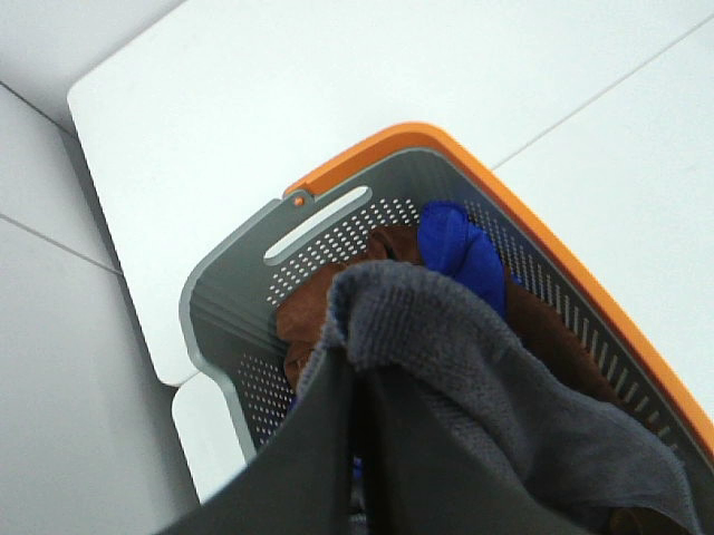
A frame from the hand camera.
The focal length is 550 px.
Which is closer to the camera if you compare point column 224, row 278 and point column 654, row 95?
Point column 224, row 278
How far into the scene is point column 311, row 385, counting from the camera?
99 millimeters
In terms of distance to the camera, which is greater: point column 279, row 174 or point column 417, row 255?
Point column 279, row 174
Report the depth value at point column 175, row 472.
603 millimeters
